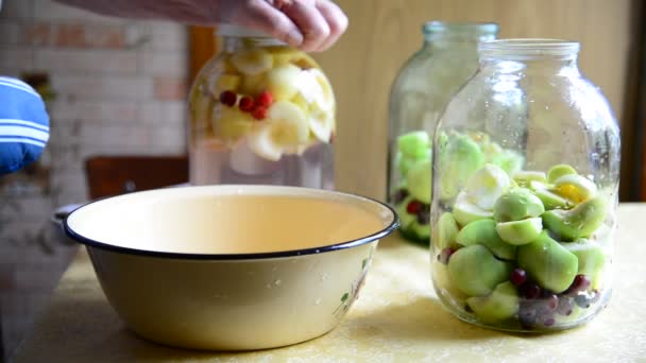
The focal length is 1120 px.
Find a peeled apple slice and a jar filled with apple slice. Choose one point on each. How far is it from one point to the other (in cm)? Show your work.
Peeled apple slice: at (279, 131), depth ≈ 114.2 cm
Jar filled with apple slice: at (261, 116), depth ≈ 113.1 cm
Offset across the image ≈ 2.3 cm
Depth offset = 114.2 − 113.1 = 1.1 cm
Straight-line distance = √(offset across the image² + depth offset²) = √(2.3² + 1.1²) = 2.5 cm
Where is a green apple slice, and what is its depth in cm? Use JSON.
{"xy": [486, 239], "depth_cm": 90.0}
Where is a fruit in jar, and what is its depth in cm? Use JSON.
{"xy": [548, 263], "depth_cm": 88.4}
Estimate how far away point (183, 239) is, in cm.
100.7
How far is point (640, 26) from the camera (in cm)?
155.9
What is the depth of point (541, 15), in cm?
149.3
